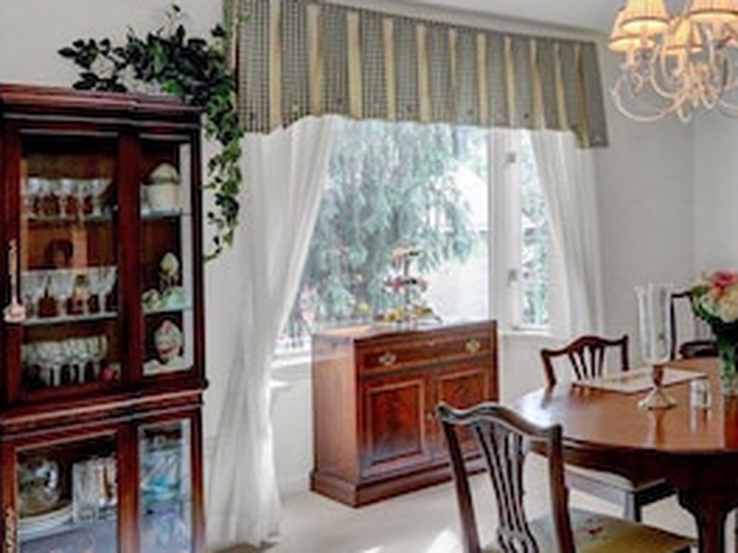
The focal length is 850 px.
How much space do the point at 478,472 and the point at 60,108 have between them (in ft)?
8.97

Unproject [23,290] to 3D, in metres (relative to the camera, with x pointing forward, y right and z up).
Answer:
(3.37, -1.17, -0.04)

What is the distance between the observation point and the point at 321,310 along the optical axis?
15.5ft

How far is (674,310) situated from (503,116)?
1.88 m

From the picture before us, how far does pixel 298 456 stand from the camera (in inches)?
183

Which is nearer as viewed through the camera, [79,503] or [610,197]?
[79,503]

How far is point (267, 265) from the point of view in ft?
13.6

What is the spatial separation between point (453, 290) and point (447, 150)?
2.76 feet

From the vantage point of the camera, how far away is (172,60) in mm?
3783

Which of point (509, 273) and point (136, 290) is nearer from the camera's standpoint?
point (136, 290)

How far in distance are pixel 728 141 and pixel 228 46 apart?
3.44 metres

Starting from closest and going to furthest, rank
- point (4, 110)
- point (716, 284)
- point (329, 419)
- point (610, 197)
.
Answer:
1. point (716, 284)
2. point (4, 110)
3. point (329, 419)
4. point (610, 197)

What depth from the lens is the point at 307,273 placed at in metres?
4.65

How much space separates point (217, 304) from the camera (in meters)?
4.15

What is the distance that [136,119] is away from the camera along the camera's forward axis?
3.46 m

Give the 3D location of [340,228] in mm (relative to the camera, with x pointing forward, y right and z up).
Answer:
(4710, -118, 261)

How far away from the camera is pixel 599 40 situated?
17.3 feet

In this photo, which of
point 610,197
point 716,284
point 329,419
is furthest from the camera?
point 610,197

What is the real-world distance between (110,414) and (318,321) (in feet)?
4.88

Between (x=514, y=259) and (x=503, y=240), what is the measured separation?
0.15 m

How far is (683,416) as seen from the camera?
7.84 ft

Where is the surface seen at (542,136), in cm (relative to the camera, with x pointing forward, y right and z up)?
(510, 108, 87)

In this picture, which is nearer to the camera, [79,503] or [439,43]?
[79,503]
